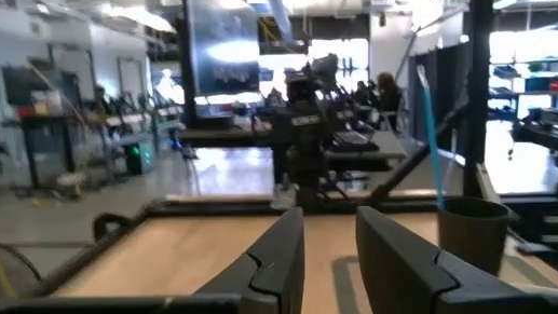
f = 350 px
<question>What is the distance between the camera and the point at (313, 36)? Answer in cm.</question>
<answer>544.2</answer>
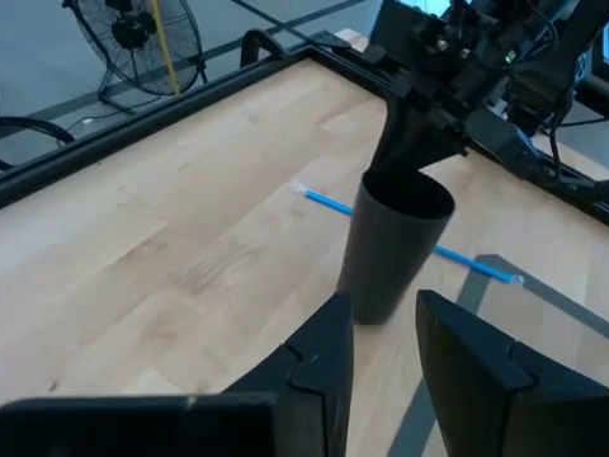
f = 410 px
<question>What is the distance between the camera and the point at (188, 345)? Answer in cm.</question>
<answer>34.2</answer>
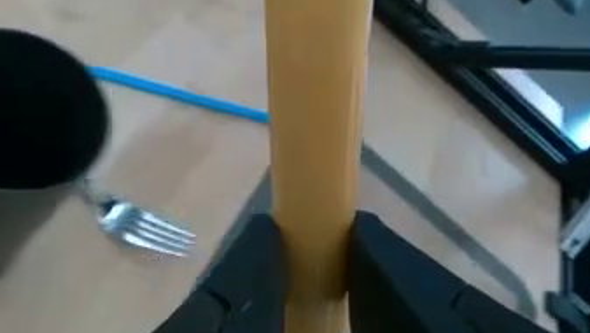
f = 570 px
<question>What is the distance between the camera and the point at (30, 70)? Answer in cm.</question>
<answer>23.6</answer>
